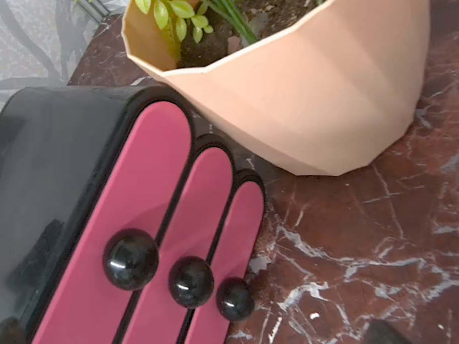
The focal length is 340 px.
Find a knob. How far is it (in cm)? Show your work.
Pixel: (131, 259)
Edge pixels: (104, 254), (157, 265)
Span in pixels = sqrt((157 - 104)^2 + (265 - 254)^2) = 54 px
True span: about 2.9 cm
Depth = focal length * true span / span in pixels = 340 * 2.9 / 54 = 18.3 cm
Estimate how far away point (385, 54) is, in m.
0.183
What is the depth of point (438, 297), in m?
0.220
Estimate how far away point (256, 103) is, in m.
0.197
